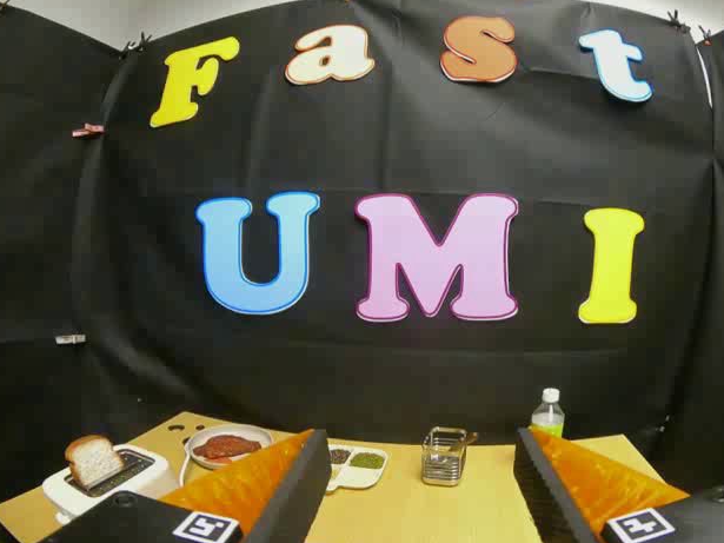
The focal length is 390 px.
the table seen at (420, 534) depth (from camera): 454mm
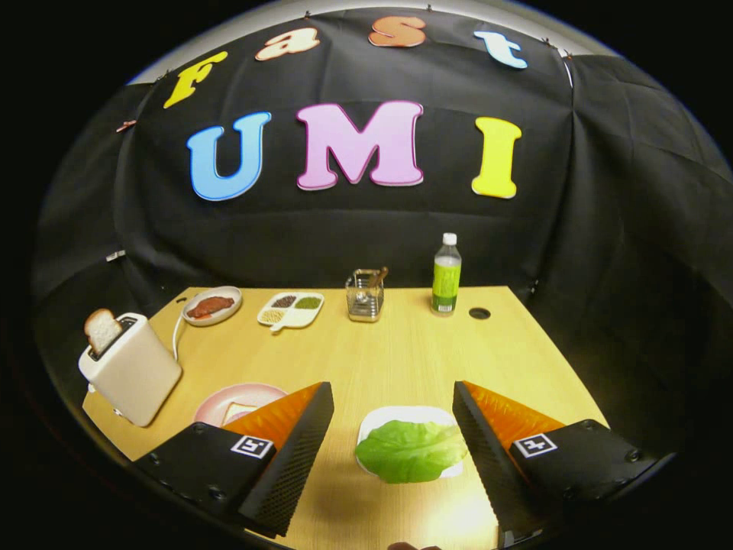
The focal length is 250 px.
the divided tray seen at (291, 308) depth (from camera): 619mm
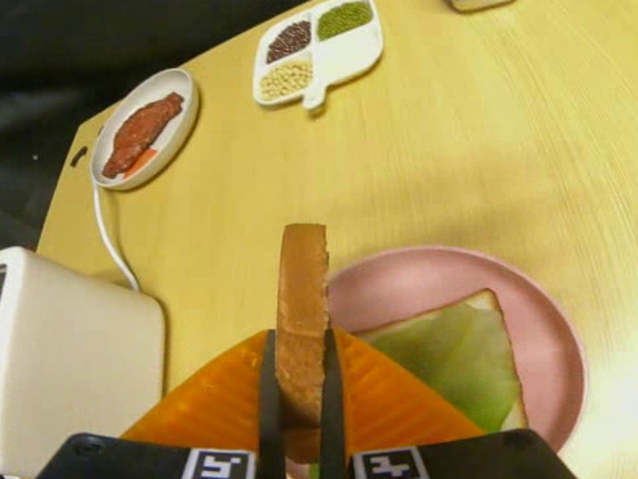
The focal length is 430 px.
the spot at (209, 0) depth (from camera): 528mm
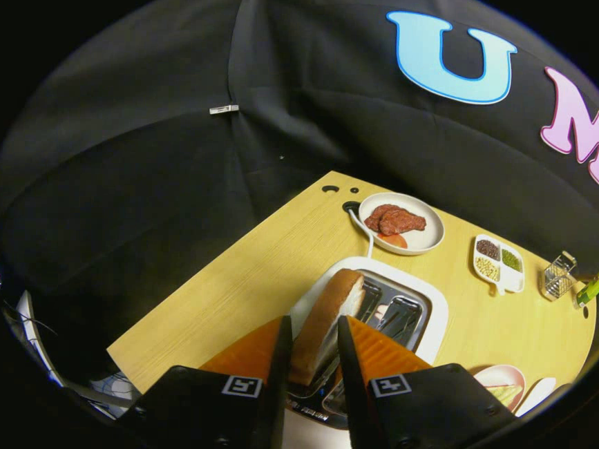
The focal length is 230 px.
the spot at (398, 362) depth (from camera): 76mm
